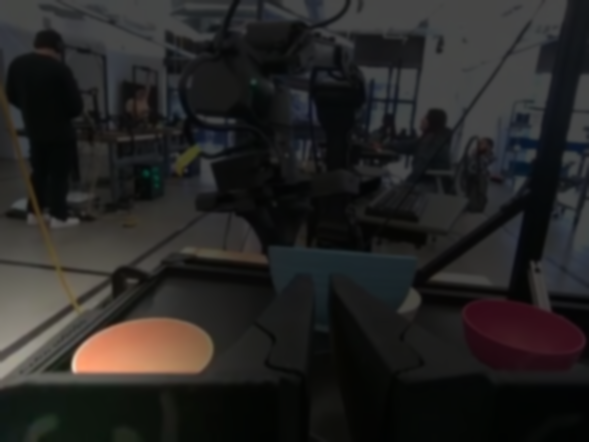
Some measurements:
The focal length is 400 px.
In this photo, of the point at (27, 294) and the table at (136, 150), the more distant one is the table at (136, 150).
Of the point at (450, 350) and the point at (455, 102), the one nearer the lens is the point at (450, 350).
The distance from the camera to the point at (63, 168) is 11.0 feet.
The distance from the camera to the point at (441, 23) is 15.4 feet.
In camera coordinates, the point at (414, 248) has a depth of 3.8 feet.
